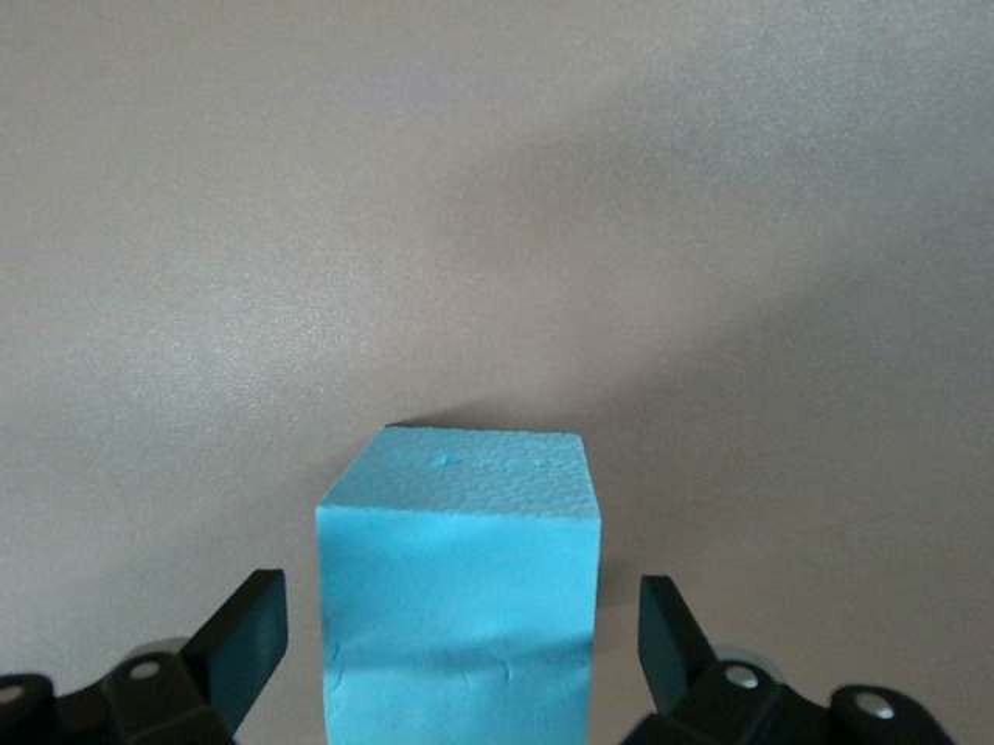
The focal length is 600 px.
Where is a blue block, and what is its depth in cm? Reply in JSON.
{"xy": [460, 534], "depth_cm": 12.3}
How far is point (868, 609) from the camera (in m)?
0.186
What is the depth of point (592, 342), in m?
0.173
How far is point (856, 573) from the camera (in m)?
0.184
